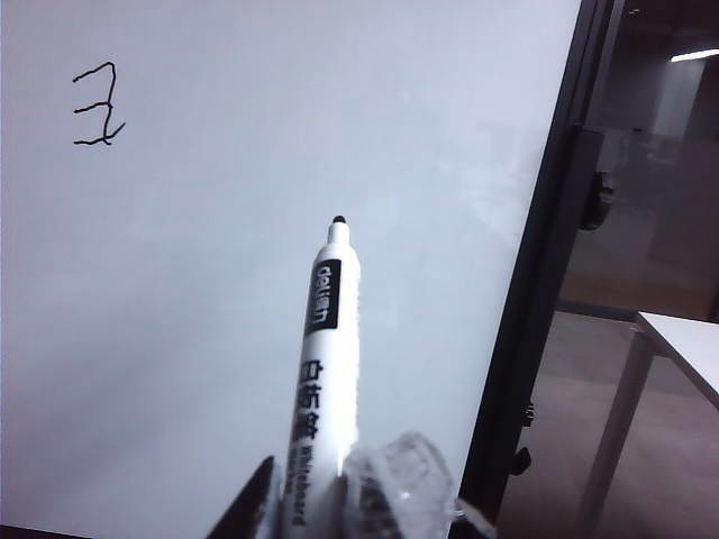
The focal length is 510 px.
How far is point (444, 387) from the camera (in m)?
0.458
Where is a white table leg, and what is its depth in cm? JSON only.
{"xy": [640, 356], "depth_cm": 115.7}
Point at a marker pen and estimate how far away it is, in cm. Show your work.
Location: (322, 435)
Edges: (299, 375), (357, 383)
Size in pixels = sqrt((357 - 299)^2 + (383 - 375)^2) = 59 px
Actual size ≈ 1.3 cm
Depth = focal length * actual size / size in pixels = 510 * 1.3 / 59 = 11.2 cm
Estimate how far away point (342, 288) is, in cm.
13.7
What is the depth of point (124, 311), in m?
0.444
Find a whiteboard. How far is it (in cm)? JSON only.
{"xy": [161, 246], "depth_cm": 42.5}
